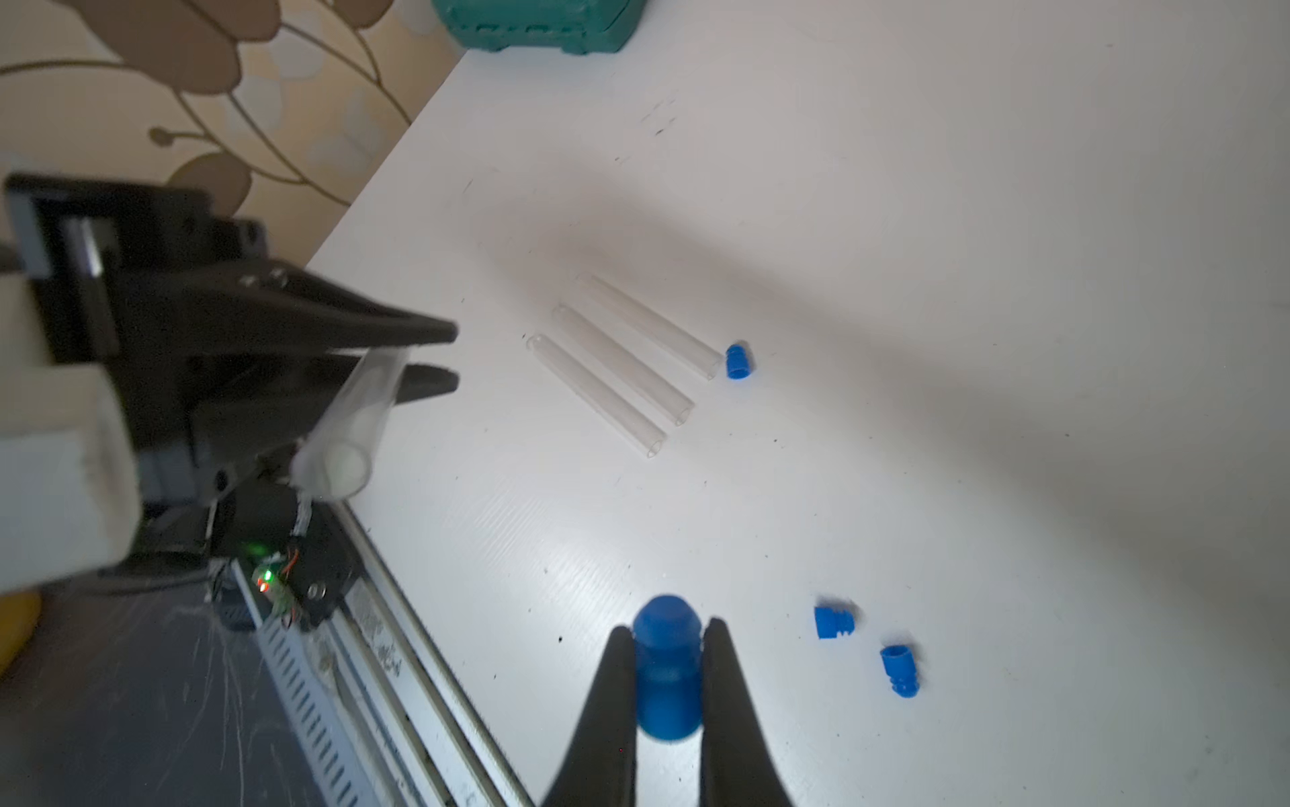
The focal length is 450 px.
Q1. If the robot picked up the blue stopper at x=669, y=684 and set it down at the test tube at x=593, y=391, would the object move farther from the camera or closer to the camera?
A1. Farther.

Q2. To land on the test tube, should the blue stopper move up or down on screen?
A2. Up.

